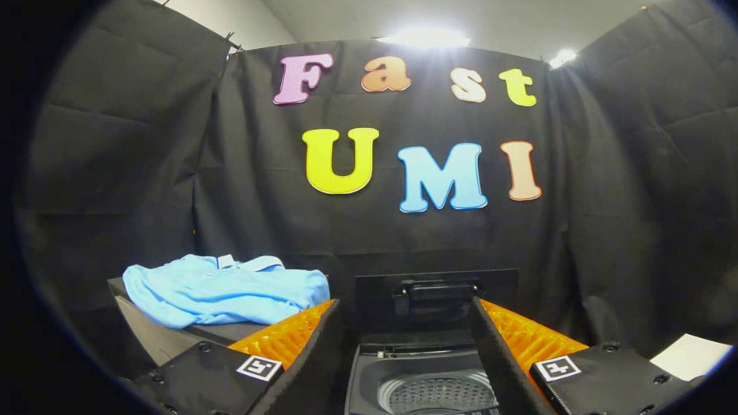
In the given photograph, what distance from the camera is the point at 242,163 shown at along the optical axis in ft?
3.377

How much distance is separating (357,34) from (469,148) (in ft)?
6.109

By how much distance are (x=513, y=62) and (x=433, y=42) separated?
479 millimetres

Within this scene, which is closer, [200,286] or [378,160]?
[200,286]

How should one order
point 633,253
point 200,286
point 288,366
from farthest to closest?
point 633,253 > point 200,286 > point 288,366

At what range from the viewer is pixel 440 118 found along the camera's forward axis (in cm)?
106.8

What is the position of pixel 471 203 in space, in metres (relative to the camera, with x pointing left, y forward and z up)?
(-0.420, 1.018, 0.020)

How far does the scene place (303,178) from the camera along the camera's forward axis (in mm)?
1078

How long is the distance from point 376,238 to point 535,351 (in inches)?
38.36

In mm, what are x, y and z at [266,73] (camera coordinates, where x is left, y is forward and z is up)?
(554, 1101, 761)

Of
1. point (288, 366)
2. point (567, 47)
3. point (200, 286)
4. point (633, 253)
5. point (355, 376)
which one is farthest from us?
point (567, 47)

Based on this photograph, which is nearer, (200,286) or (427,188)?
(200,286)

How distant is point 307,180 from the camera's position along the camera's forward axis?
3.538 ft

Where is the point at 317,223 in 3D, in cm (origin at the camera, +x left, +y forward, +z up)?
(21.3, 106.1, -7.3)

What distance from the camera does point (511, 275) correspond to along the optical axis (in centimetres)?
49.7

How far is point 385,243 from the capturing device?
104.2 centimetres

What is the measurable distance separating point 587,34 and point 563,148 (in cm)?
195.6

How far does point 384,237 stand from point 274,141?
663 millimetres

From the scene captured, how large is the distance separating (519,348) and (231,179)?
45.02 inches

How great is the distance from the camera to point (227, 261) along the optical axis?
500mm

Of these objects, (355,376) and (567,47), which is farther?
(567,47)

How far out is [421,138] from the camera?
106.6 centimetres

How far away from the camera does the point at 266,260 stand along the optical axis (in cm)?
50.4
